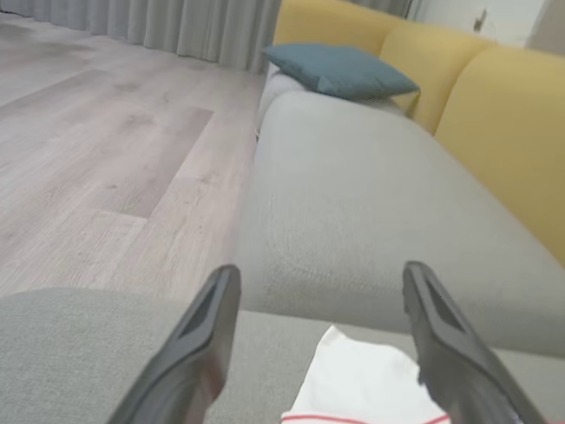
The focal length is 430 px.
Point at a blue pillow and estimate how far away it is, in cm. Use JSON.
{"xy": [336, 70], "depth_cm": 153.6}
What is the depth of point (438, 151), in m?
1.20
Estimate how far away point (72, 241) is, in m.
1.00
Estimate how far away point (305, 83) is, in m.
1.58
